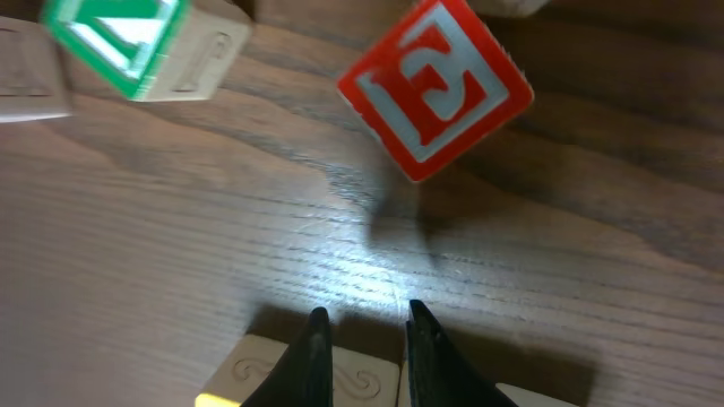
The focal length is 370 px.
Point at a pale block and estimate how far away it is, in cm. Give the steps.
Position in the image: (34, 97)
Edges: (35, 24), (35, 119)
Apparent size = 119 − 24 = 95 px
Real size ≈ 3.0 cm
Distance = focal length × real size ÷ apparent size = 370 × 3.0 ÷ 95 = 11.7 cm
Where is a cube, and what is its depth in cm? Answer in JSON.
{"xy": [160, 45], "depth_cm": 8.4}
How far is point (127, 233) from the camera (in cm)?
13.8
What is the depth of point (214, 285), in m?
0.136
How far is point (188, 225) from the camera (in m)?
0.132
